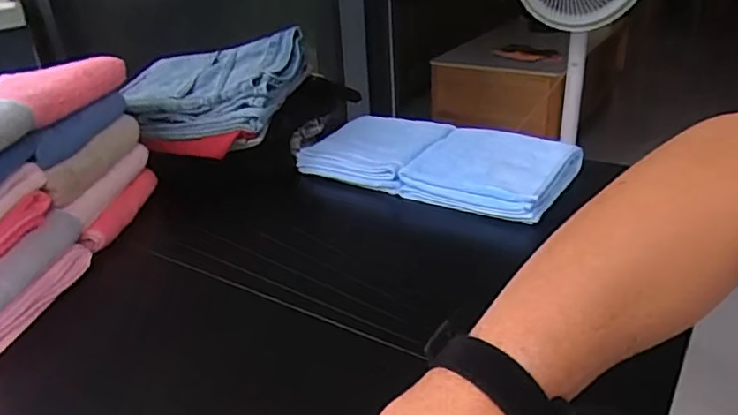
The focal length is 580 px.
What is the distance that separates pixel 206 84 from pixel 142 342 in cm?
35.8

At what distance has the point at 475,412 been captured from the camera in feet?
0.849

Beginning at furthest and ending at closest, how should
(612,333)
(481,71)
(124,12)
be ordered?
(481,71) > (124,12) > (612,333)

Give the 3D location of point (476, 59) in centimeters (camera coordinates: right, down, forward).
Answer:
(44.6, -61.5, 243.1)

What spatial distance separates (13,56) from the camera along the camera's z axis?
176.4 centimetres

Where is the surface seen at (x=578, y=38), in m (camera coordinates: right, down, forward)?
(0.517, -0.417, 1.440)

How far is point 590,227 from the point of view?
0.989 feet

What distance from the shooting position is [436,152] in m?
0.757

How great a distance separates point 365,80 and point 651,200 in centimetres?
101.5

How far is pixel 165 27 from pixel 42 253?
135.3cm

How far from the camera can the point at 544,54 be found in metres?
2.496

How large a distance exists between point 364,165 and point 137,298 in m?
0.319

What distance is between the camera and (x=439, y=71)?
2.361m

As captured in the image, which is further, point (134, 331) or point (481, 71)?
point (481, 71)

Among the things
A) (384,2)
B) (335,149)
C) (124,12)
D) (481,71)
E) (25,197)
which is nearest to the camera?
(25,197)

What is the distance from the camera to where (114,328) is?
695 mm

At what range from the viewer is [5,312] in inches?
20.11

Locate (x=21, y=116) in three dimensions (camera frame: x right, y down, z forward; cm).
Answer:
(-32.0, -8.3, 53.7)

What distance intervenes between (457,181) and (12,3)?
1665mm

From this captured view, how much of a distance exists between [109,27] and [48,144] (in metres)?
1.354

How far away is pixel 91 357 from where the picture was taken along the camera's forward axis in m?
0.692

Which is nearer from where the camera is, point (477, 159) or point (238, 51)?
point (477, 159)
